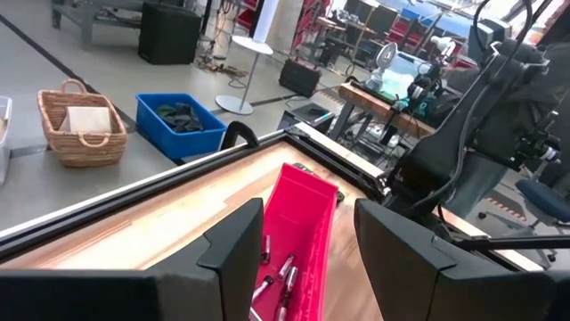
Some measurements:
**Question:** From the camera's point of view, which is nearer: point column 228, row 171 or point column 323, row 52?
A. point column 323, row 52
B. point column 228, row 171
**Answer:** B.

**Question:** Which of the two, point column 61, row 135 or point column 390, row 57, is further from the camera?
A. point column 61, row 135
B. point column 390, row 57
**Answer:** B.

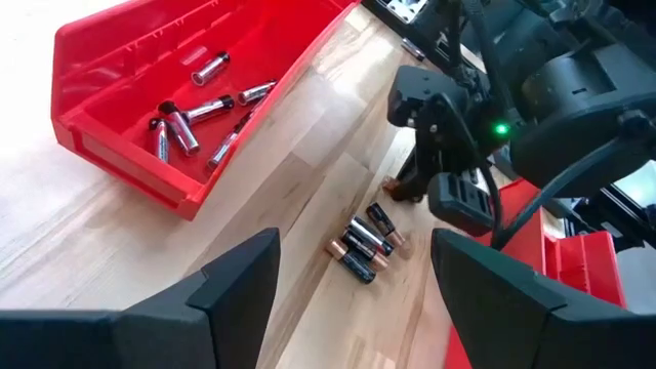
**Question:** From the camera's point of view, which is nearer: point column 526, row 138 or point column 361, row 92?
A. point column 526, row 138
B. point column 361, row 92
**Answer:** A.

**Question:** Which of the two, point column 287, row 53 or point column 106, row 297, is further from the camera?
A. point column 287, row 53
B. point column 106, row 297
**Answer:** A.

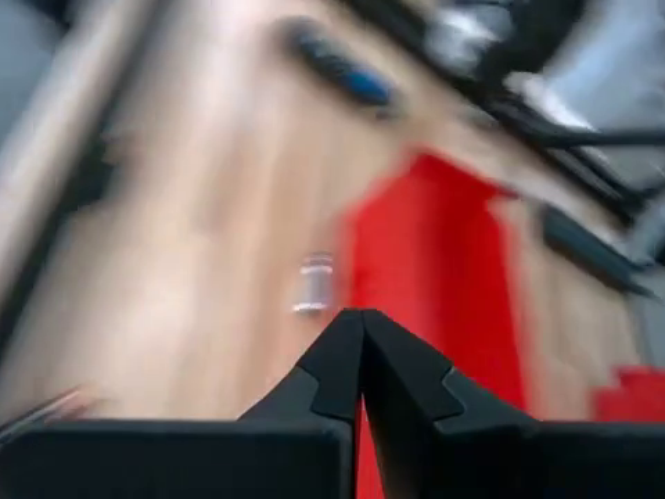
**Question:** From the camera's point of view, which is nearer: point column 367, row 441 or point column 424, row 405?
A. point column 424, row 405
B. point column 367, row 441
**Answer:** A.

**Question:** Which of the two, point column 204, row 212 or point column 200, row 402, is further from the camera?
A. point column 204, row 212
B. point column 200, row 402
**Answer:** A.

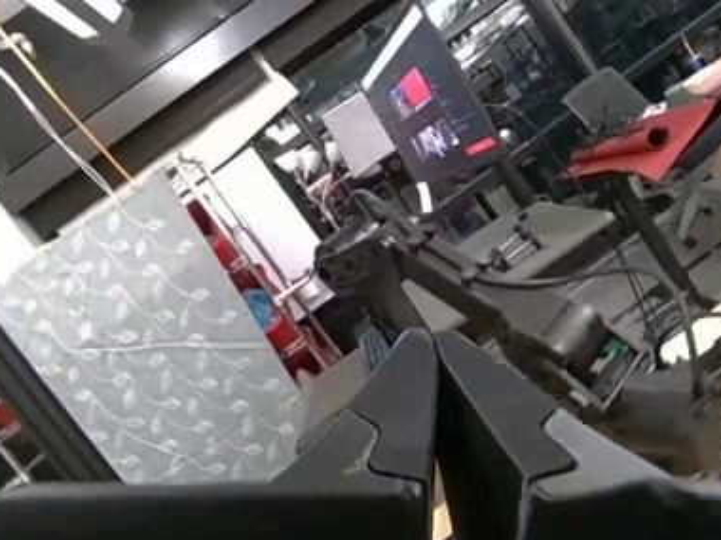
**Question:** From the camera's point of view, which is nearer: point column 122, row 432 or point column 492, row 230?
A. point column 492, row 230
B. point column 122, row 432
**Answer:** A.

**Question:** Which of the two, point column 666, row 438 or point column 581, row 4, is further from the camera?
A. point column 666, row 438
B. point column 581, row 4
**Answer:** B.

